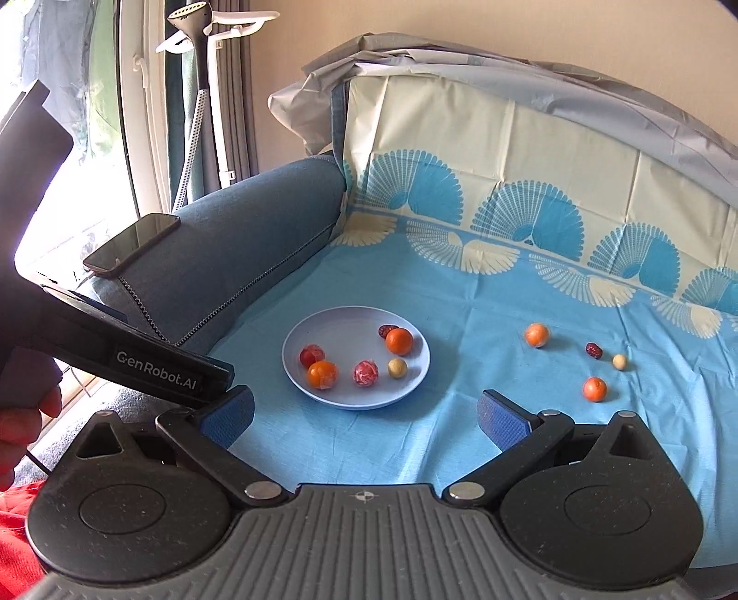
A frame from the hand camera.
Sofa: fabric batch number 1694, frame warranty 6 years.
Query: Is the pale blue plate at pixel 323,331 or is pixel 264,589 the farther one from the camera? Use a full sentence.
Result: Of the pale blue plate at pixel 323,331 and pixel 264,589, the camera is farther from the pale blue plate at pixel 323,331.
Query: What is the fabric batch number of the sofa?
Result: 1694
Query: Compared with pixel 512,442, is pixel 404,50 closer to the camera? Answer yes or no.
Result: No.
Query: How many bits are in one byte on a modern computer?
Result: Eight
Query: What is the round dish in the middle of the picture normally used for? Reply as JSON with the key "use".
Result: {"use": "holding or serving food"}
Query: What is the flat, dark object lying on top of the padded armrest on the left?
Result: A smartphone
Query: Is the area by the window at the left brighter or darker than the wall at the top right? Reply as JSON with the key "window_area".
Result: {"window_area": "brighter"}
